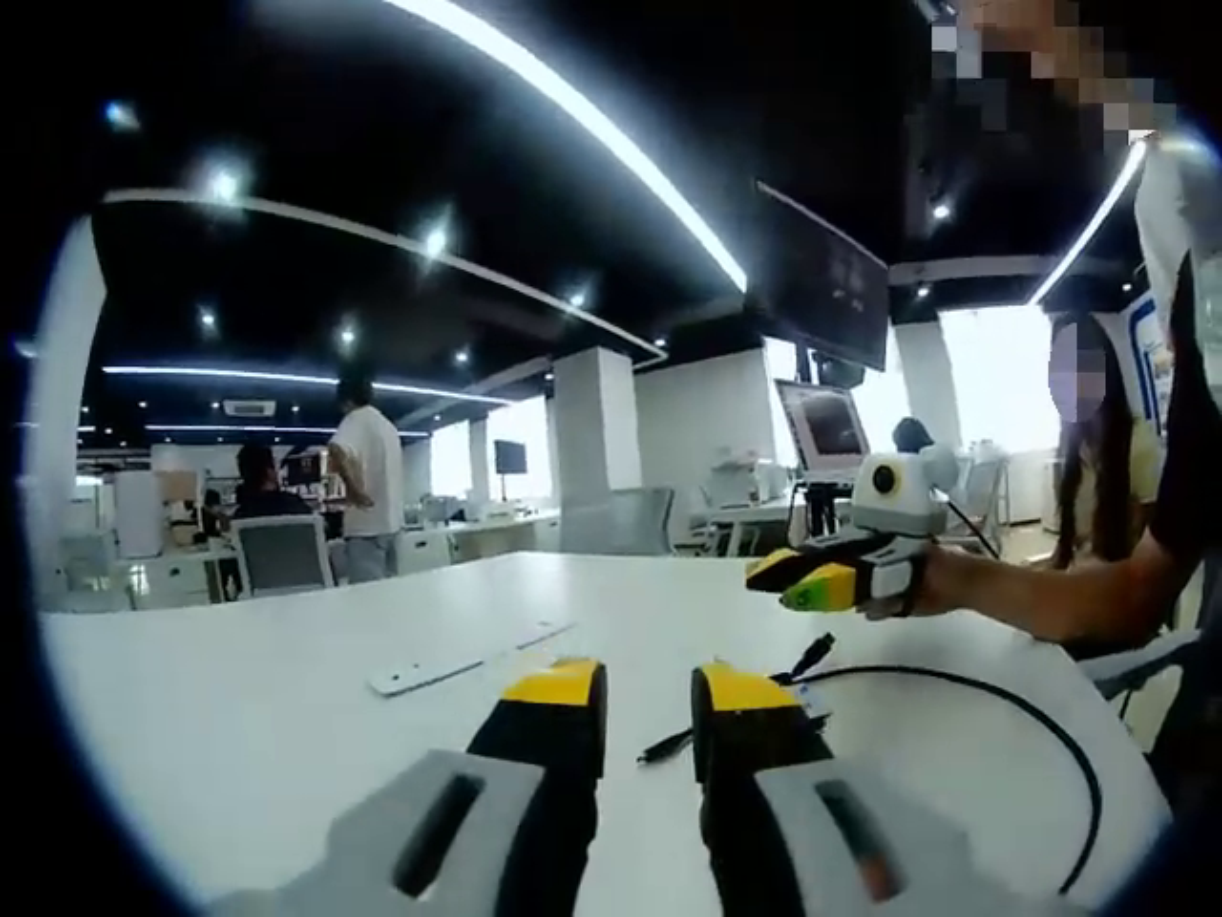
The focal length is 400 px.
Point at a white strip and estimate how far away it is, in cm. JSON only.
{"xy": [631, 151], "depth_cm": 142.9}
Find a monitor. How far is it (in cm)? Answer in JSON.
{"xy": [821, 411], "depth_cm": 90.5}
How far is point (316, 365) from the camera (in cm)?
352.4
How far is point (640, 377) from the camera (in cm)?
538.3
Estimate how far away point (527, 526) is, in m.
2.936
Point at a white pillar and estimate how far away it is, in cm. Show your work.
Position in the image: (596, 390)
Opposite edges: (556, 427), (636, 421)
Apparent size = sqrt((636 - 556)**2 + (427 - 421)**2) = 80 px
Real size ~ 91.4 cm
Depth = focal length * real size / apparent size = 400 * 91.4 / 80 = 457.0 cm
